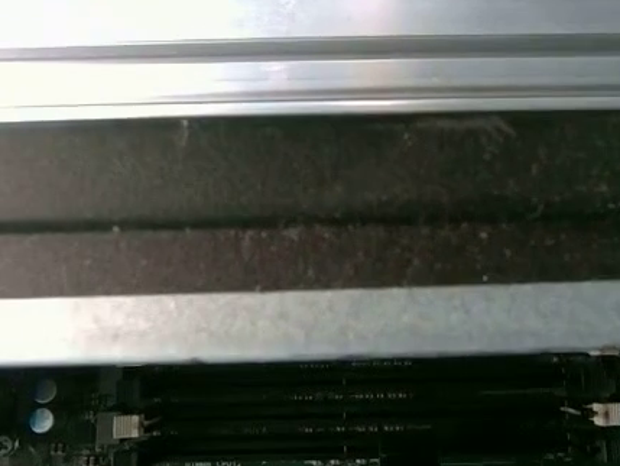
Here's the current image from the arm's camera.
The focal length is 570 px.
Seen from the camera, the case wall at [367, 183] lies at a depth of 1.7 in.
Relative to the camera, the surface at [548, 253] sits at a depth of 1.6 in.
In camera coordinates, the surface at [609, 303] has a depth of 1.6 in.
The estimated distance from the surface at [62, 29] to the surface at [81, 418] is 6.0 in.
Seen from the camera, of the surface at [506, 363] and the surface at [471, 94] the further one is the surface at [471, 94].
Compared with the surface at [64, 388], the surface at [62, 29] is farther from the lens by 1.8 in.
